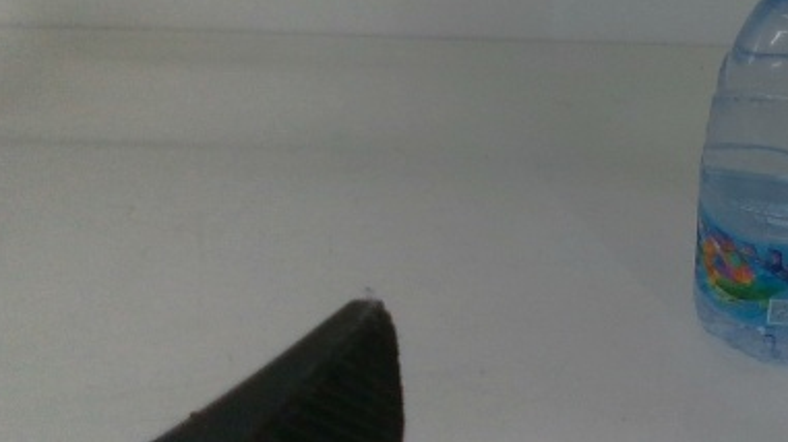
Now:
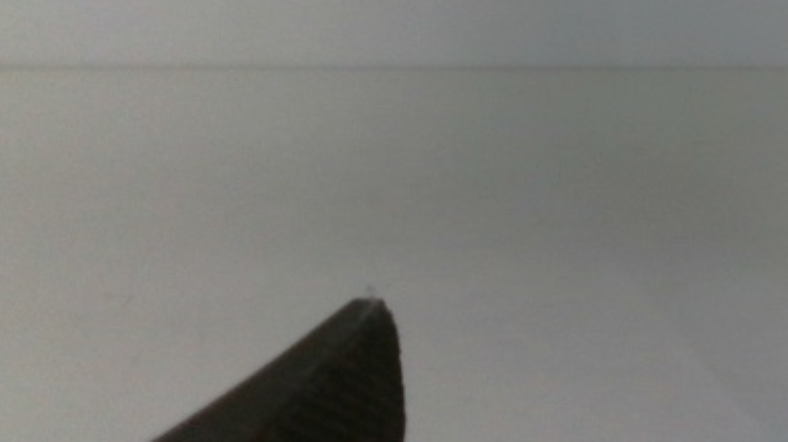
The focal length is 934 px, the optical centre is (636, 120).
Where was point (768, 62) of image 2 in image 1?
[679, 37]
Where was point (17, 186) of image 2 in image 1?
[16, 118]
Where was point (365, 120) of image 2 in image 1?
[327, 73]
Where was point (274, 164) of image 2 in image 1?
[248, 106]
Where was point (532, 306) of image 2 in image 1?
[479, 217]
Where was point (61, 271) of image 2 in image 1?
[68, 184]
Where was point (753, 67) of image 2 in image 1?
[667, 40]
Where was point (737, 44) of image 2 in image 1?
[653, 20]
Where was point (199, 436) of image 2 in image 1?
on the gripper
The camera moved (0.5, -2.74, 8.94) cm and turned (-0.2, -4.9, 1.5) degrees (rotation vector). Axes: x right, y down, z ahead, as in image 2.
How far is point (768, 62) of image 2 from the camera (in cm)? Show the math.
In image 1: (679, 37)
Lens distortion: small
Without the rotation = (679, 37) rotated by (0.2, 4.9, -1.5) degrees = (757, 31)
Disparity in y = 31 - 62 = -31 px
Pixels from centre = 31 - 120 = -89 px
Depth = (focal length * move down - pixels from centre * move ahead) / disparity = (934 * (-2.74) - (-89) * 8.94) / (-31) = (-2559.16 - (-795.66)) / (-31) = -1763.5 / (-31) = 56.9 cm
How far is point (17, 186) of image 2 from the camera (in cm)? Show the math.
In image 1: (16, 118)
Lens distortion: small
Without the rotation = (16, 118) rotated by (0.2, 4.9, -1.5) degrees = (125, 129)
Disparity in x = 125 - 17 = 108 px
Pixels from centre = 125 - 636 = -511 px
Depth = (focal length * move right - pixels from centre * move ahead) / disparity = (934 * 0.5 - (-511) * 8.94) / 108 = (467 - (-4568.34)) / 108 = 5035.34 / 108 = 46.6 cm
